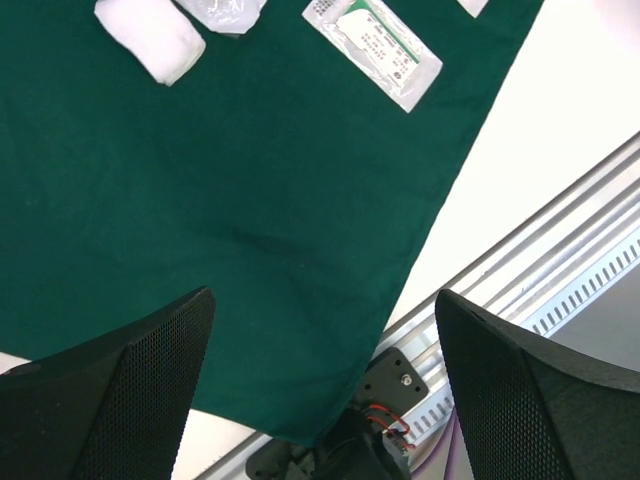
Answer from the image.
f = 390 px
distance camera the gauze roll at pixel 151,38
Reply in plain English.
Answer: About 30.4cm.
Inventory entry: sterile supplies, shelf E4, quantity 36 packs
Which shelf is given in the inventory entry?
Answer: Shelf E4
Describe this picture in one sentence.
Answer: A gripper's two dark, ridged fingers reach over a dark green cloth on a white surface, with a few small white and clear-wrapped items near the top and a metal rail at the lower right.
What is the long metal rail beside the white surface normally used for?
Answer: It is normally used as a frame or a track to support or guide other parts.
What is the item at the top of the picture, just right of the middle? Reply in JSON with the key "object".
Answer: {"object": "flat sealed packet with a printed label"}
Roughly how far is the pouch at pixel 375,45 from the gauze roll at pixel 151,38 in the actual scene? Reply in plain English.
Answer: approx 19.0cm
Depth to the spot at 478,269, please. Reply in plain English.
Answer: I'd say 41.8cm.
